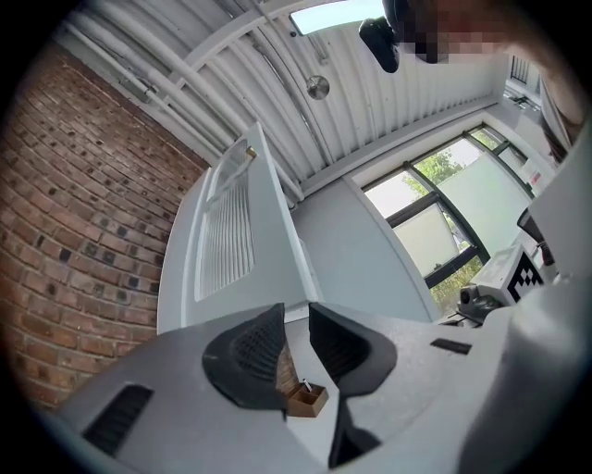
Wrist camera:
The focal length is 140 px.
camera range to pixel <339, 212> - 1.65 m.
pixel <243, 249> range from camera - 0.20 m.
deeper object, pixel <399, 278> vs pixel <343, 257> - Pixel <343, 257>.
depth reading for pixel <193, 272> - 0.25 m.
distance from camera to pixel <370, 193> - 1.84 m.
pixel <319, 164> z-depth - 1.86 m.
